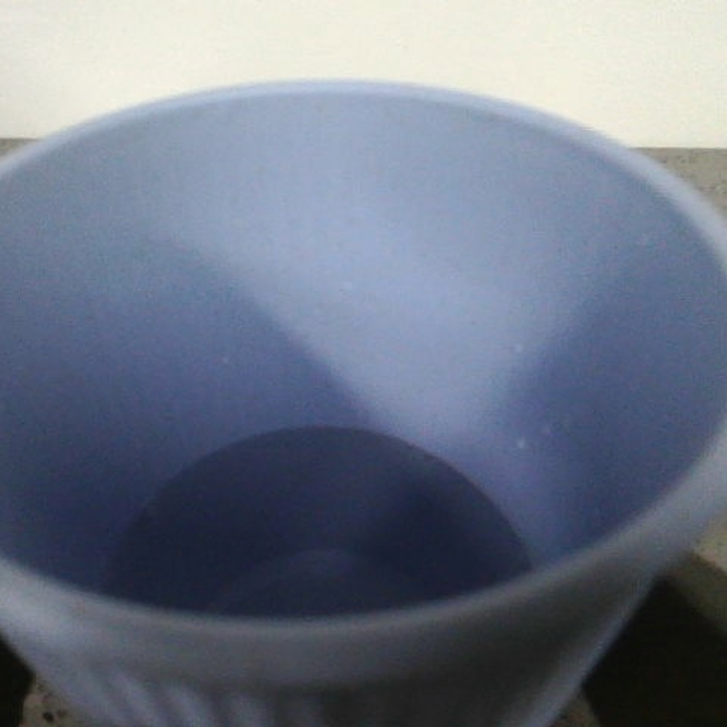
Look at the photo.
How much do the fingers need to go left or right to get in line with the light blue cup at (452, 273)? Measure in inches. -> Maybe 0.8 in to the right.
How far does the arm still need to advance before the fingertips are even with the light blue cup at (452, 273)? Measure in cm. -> 0.6 cm or so.
